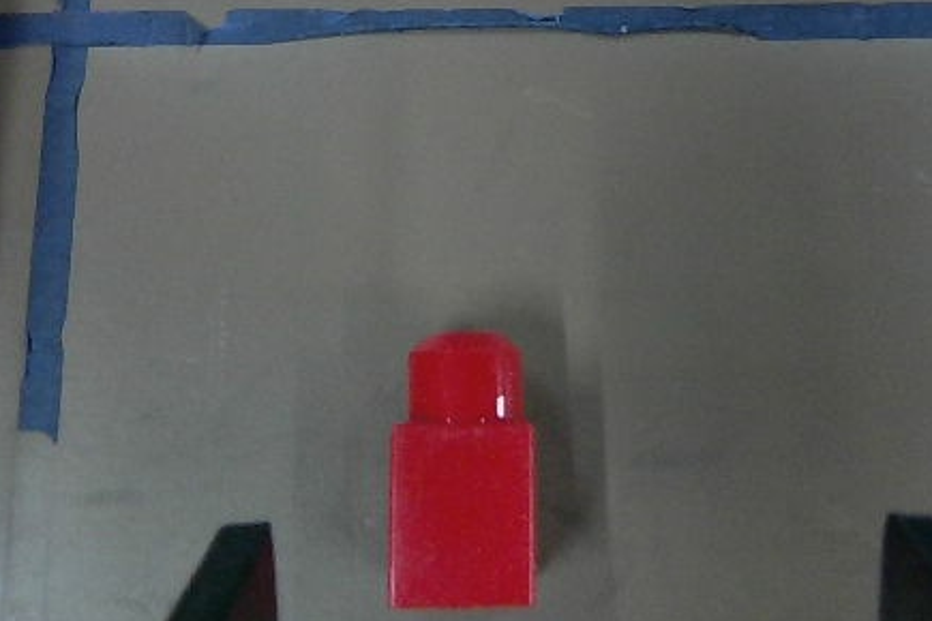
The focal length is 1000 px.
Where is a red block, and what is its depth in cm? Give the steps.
Location: (463, 446)
Endpoints: (462, 332), (462, 607)
Size in pixels = 607 − 332 = 275 px
Physical size ≈ 5.7 cm
Depth = focal length × physical size / size in pixels = 1000 × 5.7 / 275 = 20.7 cm
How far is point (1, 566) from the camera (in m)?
0.24
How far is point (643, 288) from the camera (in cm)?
25.1
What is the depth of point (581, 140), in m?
0.26
